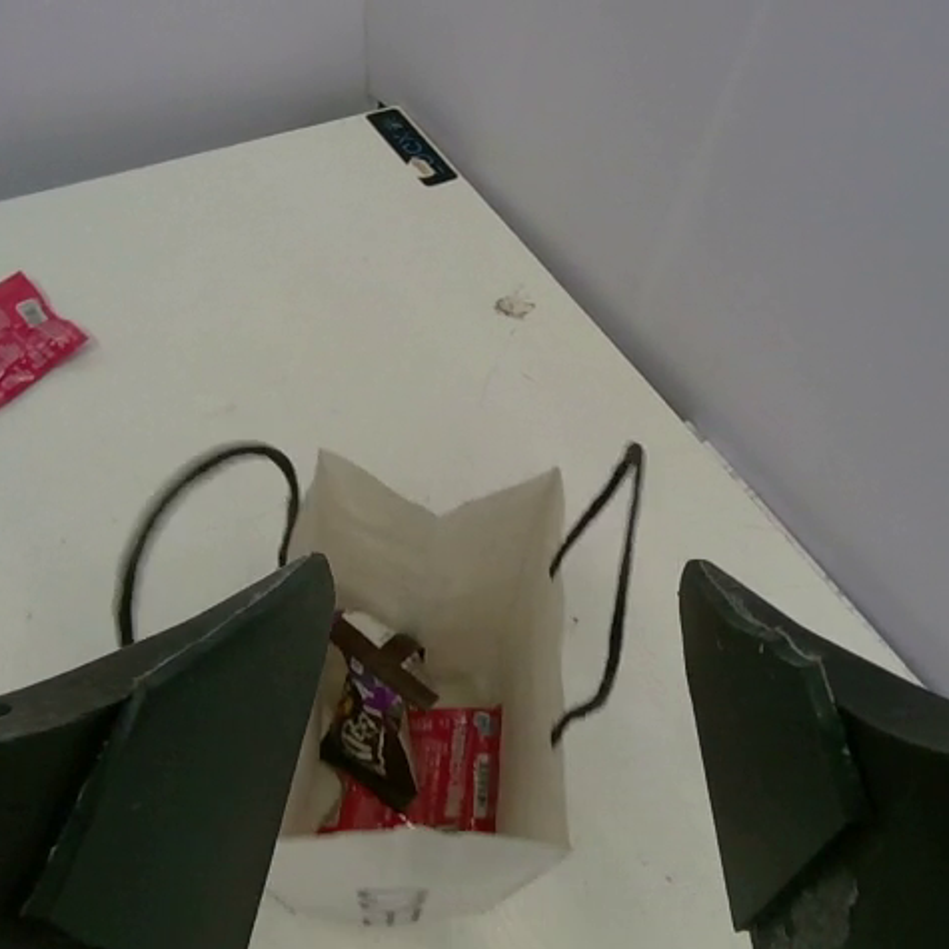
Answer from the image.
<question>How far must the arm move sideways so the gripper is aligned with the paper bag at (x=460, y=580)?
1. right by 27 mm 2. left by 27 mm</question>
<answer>2. left by 27 mm</answer>
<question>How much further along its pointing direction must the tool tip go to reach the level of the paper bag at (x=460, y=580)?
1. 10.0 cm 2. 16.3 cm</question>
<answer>1. 10.0 cm</answer>
